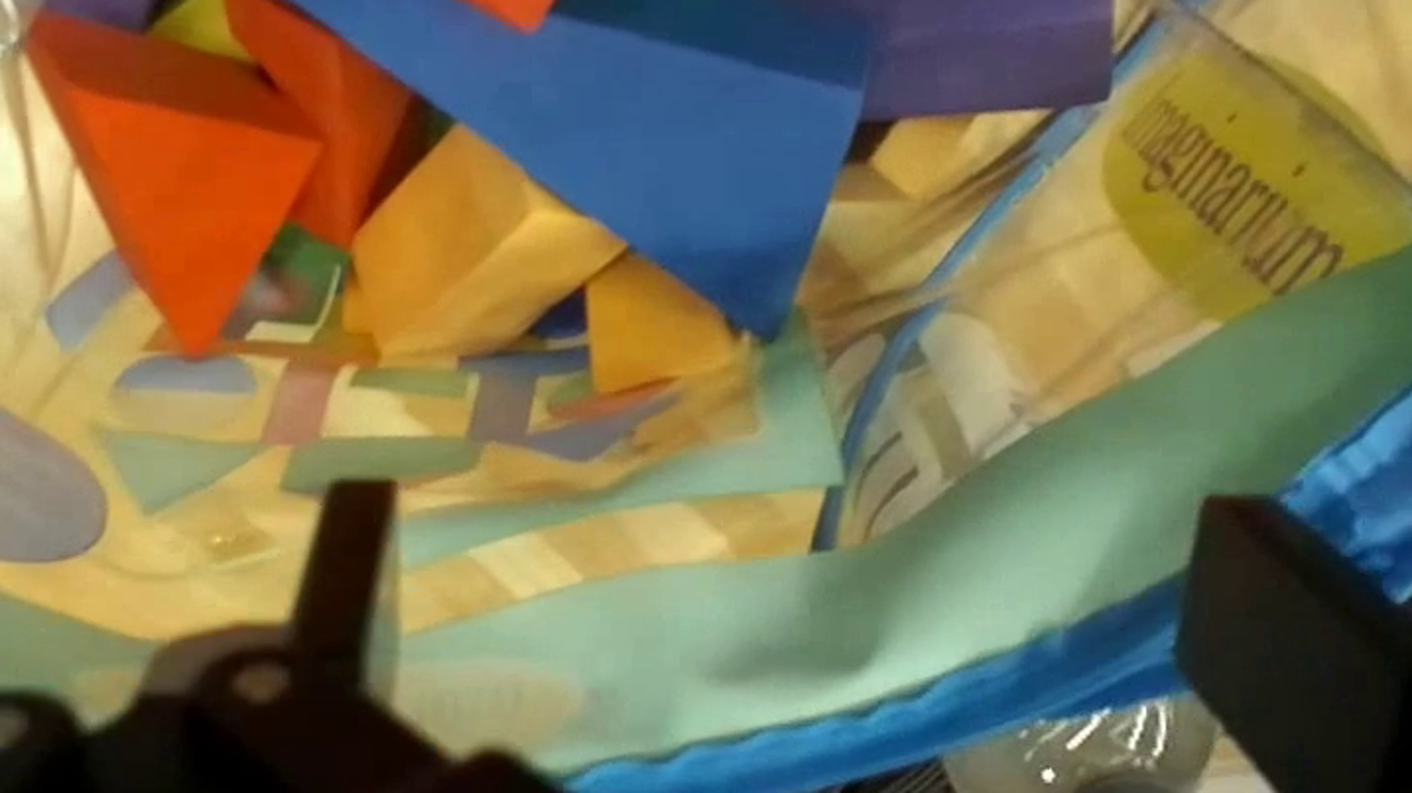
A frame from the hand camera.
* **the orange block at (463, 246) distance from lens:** 13.9 in
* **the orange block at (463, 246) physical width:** 1.9 in
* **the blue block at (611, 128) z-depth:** 12.2 in
